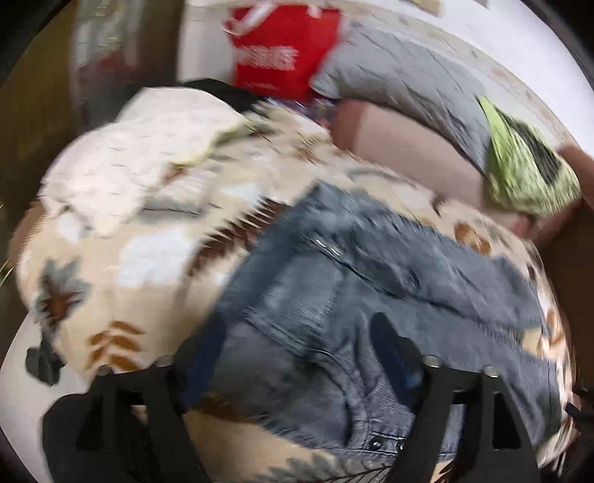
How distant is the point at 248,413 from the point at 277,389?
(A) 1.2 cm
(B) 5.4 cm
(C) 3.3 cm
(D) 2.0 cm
(C)
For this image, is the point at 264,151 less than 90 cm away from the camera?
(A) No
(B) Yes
(B)
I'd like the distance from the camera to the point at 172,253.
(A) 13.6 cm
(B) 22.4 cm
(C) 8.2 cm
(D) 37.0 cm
(B)
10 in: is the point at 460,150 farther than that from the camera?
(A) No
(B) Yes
(B)
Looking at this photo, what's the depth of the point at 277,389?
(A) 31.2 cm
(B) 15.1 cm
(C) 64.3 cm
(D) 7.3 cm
(B)
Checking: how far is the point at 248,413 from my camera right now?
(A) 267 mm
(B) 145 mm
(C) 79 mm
(B)
